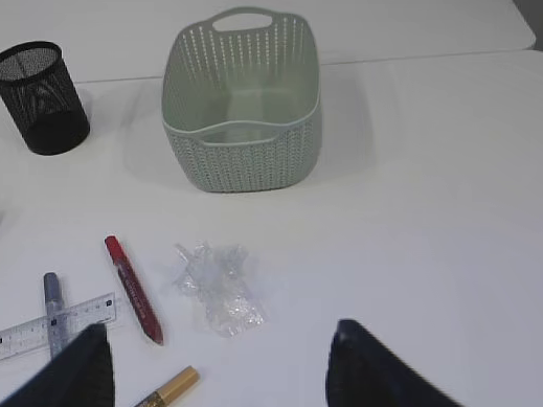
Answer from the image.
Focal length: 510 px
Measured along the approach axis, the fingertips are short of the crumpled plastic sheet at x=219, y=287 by 292 mm.
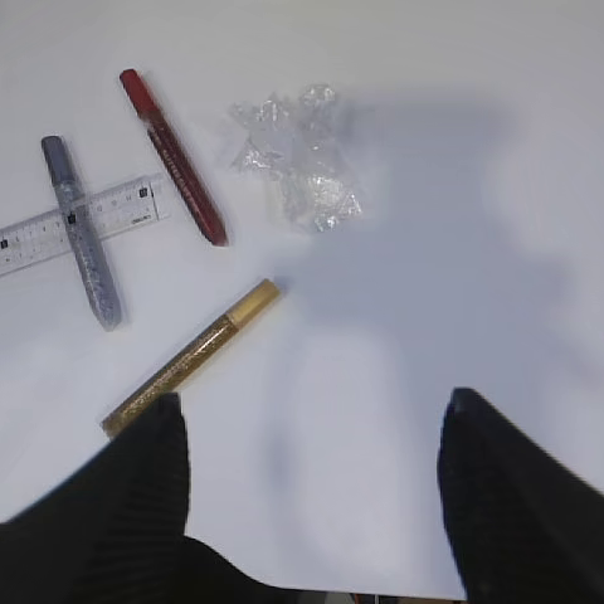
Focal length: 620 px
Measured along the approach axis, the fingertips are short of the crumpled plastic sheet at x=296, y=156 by 277 mm.
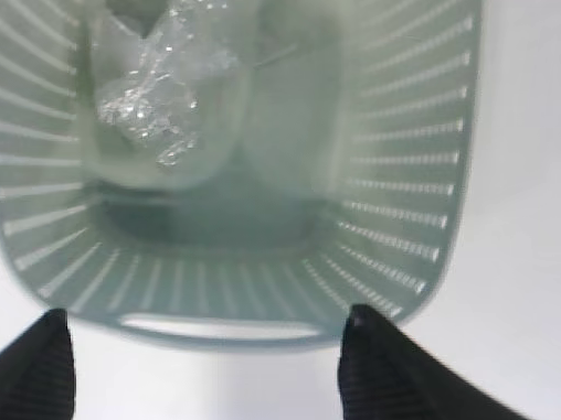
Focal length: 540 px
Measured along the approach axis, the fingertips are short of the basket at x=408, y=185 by 101 mm.
